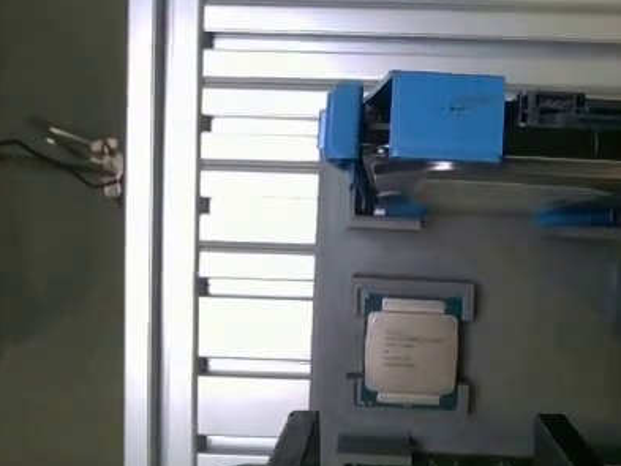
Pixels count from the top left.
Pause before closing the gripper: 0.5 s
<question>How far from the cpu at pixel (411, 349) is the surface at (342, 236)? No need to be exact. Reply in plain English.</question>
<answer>Around 0.06m, point to point.</answer>
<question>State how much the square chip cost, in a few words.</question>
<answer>Can't tell from the photo.</answer>
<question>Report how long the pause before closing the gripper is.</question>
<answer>The pause before closing the gripper is 0.5 s.</answer>
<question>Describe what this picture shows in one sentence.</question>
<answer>A processor chip sits in a grey holder on a slotted metal surface, with a blue and black fixture above it and dark gripper fingers at the bottom edge.</answer>
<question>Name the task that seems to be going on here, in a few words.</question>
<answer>Picking up or placing a computer processor.</answer>
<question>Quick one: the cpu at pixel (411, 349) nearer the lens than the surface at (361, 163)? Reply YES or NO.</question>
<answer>NO</answer>
